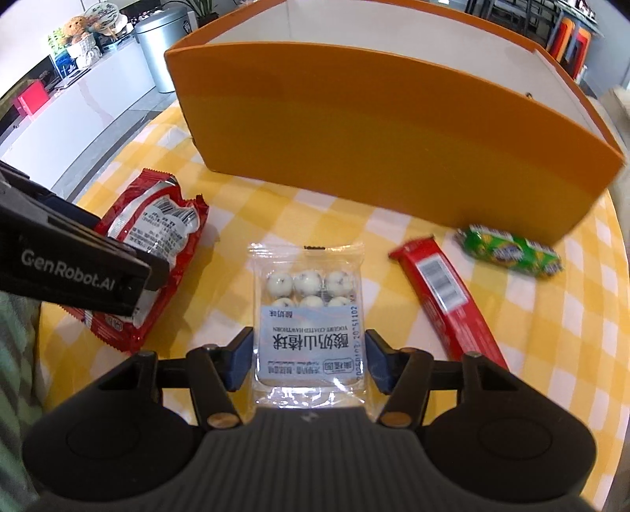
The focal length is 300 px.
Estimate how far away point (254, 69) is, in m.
0.133
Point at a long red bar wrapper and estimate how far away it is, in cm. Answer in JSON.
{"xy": [445, 299], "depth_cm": 15.5}
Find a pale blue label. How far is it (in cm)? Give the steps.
Position in the image: (309, 315)
Edge pixels: (308, 307), (310, 381)
Apparent size = √((310 - 308)² + (381 - 307)²) = 74 px
Real size ≈ 3.4 cm
Distance = focal length · real size / apparent size = 300 · 3.4 / 74 = 13.8 cm
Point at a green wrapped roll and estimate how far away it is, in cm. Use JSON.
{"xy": [508, 252], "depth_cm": 16.3}
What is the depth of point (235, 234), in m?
0.197
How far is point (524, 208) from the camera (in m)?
0.149
